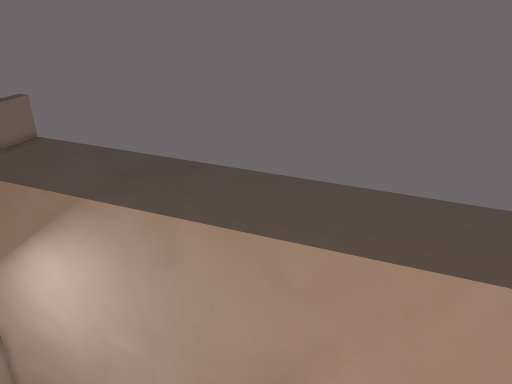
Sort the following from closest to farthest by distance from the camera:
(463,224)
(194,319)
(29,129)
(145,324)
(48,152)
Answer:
(463,224)
(194,319)
(145,324)
(48,152)
(29,129)

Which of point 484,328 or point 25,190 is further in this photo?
point 25,190

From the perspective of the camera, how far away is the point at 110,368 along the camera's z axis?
182.9cm

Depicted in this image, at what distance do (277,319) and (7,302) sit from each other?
1305 mm

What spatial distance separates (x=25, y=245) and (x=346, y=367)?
1288 millimetres

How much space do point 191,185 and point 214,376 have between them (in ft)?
2.318

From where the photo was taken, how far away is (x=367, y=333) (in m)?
1.255

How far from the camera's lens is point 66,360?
1.936m

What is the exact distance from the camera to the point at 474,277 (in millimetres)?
1082

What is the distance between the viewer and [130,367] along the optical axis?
1771 mm

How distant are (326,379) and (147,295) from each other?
0.677 m

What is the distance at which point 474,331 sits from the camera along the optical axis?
3.687 feet

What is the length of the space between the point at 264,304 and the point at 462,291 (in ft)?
1.873

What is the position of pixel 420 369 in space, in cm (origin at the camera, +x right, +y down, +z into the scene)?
(46.9, 50.6, 123.5)

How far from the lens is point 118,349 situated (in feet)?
5.748

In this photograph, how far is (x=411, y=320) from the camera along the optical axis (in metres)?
1.182

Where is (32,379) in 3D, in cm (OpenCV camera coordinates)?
(-109.6, 92.0, 212.5)

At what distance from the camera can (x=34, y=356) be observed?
2028 mm

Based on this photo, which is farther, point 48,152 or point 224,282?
point 48,152

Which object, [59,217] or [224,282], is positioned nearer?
[224,282]

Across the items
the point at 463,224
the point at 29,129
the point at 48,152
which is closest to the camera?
the point at 463,224

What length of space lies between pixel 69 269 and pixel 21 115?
0.804 m

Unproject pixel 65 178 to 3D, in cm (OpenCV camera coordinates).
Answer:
(-71.6, -5.1, 162.9)
